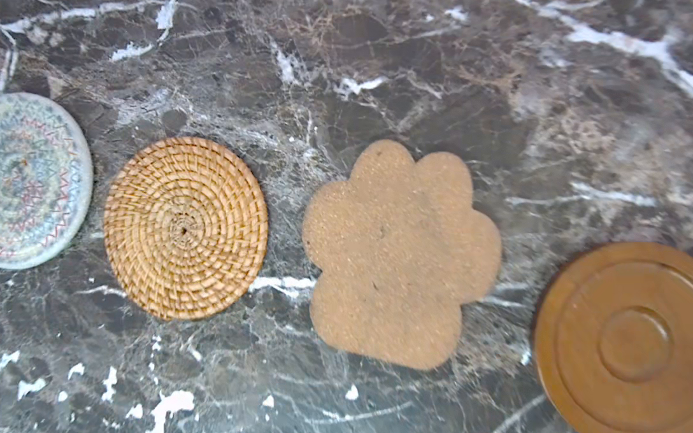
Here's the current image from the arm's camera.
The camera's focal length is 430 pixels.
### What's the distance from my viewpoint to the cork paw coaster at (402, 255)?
9.9 inches.

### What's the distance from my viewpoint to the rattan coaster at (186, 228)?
10.8 inches.

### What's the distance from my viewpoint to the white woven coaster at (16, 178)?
11.3 inches.

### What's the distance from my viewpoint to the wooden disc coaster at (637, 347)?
9.0 inches.

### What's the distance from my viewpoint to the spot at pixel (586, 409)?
9.0 inches.

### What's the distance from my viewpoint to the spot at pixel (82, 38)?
11.6 inches.

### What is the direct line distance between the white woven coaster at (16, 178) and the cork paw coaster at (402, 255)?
9.9 inches.

